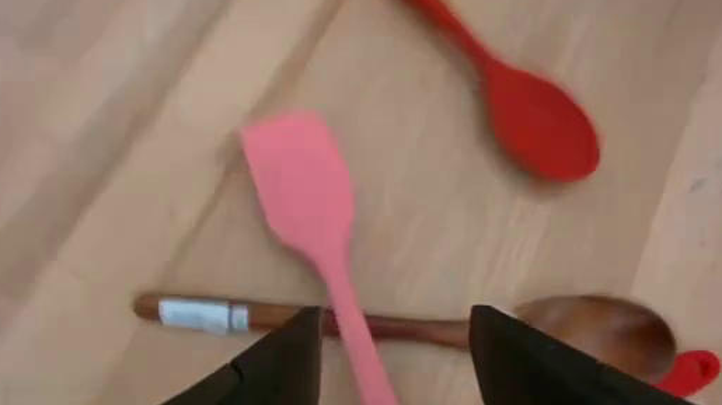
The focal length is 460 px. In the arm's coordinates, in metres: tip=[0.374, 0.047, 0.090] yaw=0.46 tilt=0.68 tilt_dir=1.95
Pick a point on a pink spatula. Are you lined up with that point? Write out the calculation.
Pink spatula: pixel (307, 202)
Going straight down, the gripper lands at: (363, 355)
Gap right in the image ≈ -0.024 m
Gap up in the image ≈ 0.063 m
Image right, in the arm's axes = (cos(yaw), sin(yaw)) = (cos(0.46), sin(0.46)) = (0.896, 0.444)
Image up, in the arm's axes = (-sin(yaw), cos(yaw)) = (-0.444, 0.896)
Move = gap right × image right + gap up × image up = -0.024 × (0.896, 0.444) + 0.063 × (-0.444, 0.896) = (-0.049, 0.046) m
New position = tip + move = (0.374, 0.047) + (-0.049, 0.046) = (0.325, 0.093) m
Distance to move = √((-0.049)² + 0.046²) = 0.067 m
Lined up (within 0.02 m)? 0.067 ≥ 0.02, so no
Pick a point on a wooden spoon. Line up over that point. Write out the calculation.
Wooden spoon: pixel (586, 328)
Going straight down, the gripper lands at: (363, 355)
Gap right in the image ≈ 0.094 m
Gap up in the image ≈ 0.012 m
Image right, in the arm's axes = (cos(yaw), sin(yaw)) = (cos(0.46), sin(0.46)) = (0.896, 0.444)
Image up, in the arm's axes = (-sin(yaw), cos(yaw)) = (-0.444, 0.896)
Move = gap right × image right + gap up × image up = 0.094 × (0.896, 0.444) + 0.012 × (-0.444, 0.896) = (0.079, 0.052) m
New position = tip + move = (0.374, 0.047) + (0.079, 0.052) = (0.453, 0.099) m
Distance to move = √(0.079² + 0.052²) = 0.095 m
Lined up before moving (within 0.02 m)? 0.095 ≥ 0.02, so no
